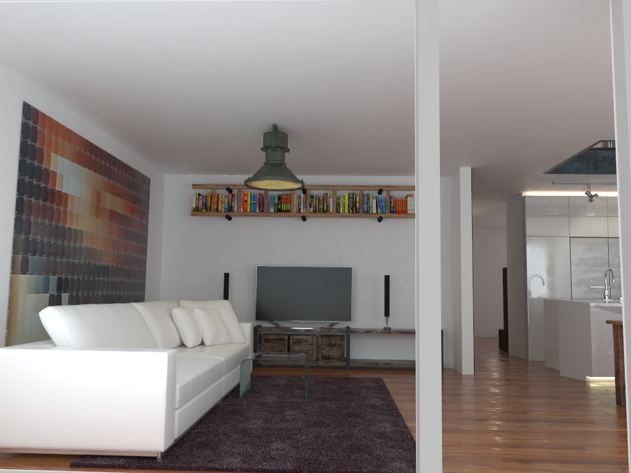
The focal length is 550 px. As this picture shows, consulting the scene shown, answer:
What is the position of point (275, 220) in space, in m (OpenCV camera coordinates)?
(-0.54, -0.21, 7.32)

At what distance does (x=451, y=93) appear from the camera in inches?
169

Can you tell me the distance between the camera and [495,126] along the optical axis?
5.10 metres

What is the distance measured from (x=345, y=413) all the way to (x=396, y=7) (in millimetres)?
2871

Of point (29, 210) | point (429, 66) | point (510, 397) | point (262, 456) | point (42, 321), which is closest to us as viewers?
point (429, 66)

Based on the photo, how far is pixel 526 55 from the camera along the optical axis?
11.8 ft

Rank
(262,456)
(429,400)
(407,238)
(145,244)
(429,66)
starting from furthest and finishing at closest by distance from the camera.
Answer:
(407,238) > (145,244) > (262,456) > (429,66) > (429,400)

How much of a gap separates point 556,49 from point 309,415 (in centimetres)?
305

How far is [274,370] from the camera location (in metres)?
6.56

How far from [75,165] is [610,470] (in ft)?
15.1

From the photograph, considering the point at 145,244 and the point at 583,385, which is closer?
the point at 583,385

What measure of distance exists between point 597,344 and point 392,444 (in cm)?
383

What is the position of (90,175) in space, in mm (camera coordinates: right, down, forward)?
(-2129, -581, 5179)

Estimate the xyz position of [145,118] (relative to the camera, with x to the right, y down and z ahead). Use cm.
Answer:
(-157, -109, 503)

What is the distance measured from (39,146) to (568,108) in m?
4.30

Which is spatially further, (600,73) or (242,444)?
(600,73)

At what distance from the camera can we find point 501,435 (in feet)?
12.1

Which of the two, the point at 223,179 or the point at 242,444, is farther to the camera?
the point at 223,179

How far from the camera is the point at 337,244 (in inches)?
285

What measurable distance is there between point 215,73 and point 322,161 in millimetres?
2742

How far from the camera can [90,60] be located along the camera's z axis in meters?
3.76

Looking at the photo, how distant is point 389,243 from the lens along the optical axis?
23.7 ft

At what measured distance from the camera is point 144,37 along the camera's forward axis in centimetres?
342
